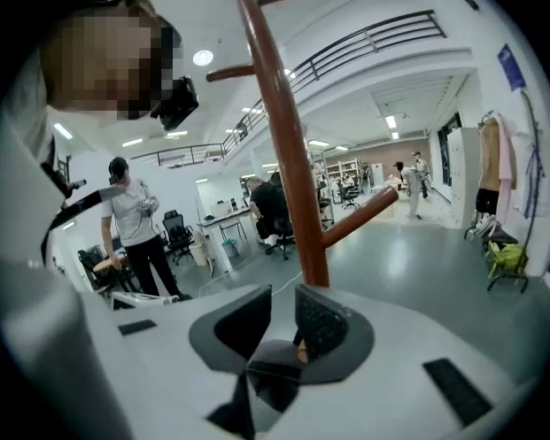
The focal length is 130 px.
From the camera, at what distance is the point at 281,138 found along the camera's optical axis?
116 millimetres

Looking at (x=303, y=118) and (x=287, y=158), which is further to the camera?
(x=303, y=118)

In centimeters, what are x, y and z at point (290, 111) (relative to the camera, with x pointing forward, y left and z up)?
(10.7, -1.4, 10.4)

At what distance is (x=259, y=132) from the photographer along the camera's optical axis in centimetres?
369.4

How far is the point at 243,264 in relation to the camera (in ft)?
7.549

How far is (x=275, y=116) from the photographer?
0.110m

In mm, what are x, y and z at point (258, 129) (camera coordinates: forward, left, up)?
(3651, 539, 2787)

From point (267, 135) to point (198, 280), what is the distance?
13.319 feet

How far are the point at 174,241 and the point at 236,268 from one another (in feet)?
7.520

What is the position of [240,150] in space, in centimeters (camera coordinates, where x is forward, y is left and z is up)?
(492.7, 139.9, 276.2)

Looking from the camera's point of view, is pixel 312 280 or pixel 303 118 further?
pixel 303 118

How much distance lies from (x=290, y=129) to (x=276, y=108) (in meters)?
0.026

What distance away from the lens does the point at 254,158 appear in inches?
176.63

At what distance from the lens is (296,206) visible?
0.132 m

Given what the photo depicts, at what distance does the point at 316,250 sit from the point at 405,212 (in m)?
4.716

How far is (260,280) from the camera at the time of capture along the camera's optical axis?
1.770 m

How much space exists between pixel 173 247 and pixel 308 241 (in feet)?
12.905

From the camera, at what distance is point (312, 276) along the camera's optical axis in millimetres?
150

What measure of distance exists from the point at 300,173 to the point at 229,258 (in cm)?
283.6

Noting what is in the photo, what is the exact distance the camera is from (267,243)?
300.5cm
